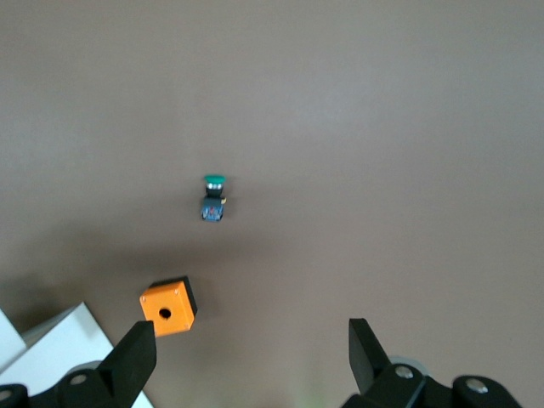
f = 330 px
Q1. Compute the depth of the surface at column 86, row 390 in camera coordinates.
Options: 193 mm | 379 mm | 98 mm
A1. 98 mm

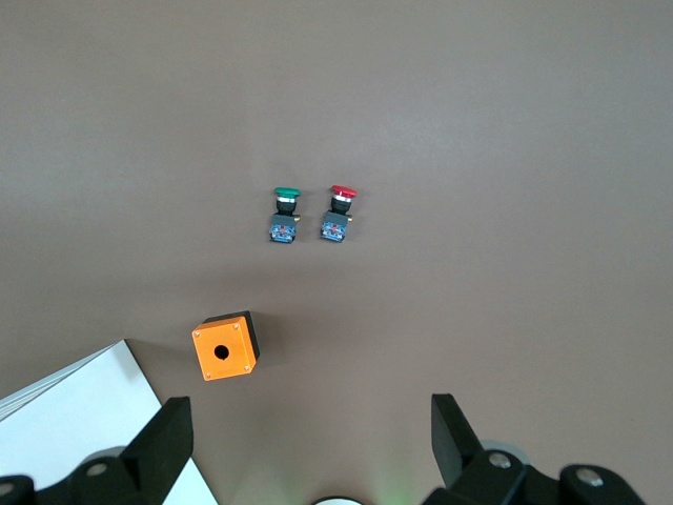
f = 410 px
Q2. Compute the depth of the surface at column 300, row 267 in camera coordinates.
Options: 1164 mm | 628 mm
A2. 628 mm

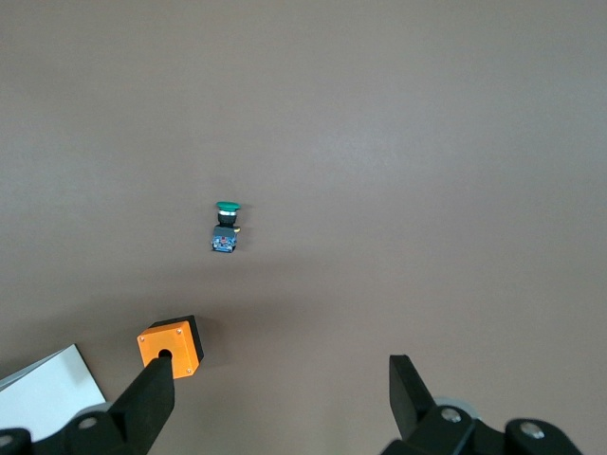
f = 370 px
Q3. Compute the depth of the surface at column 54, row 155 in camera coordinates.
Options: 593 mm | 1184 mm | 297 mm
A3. 593 mm

